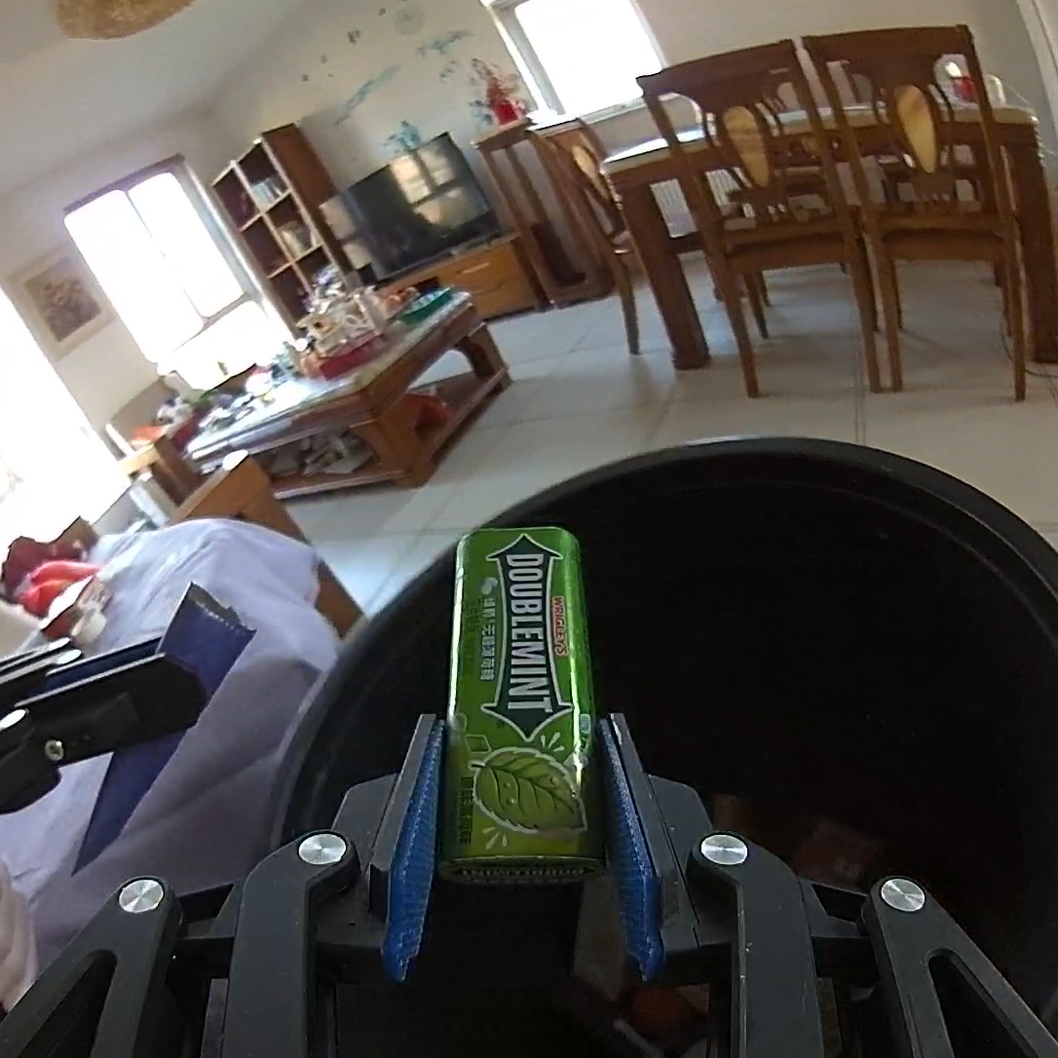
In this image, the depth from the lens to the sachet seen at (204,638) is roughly 16.8 cm.
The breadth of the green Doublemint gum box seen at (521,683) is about 2.9 cm.
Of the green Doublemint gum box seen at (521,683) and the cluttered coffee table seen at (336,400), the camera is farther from the cluttered coffee table.
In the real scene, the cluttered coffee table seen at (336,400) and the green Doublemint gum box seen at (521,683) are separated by 202.7 cm, point to point.
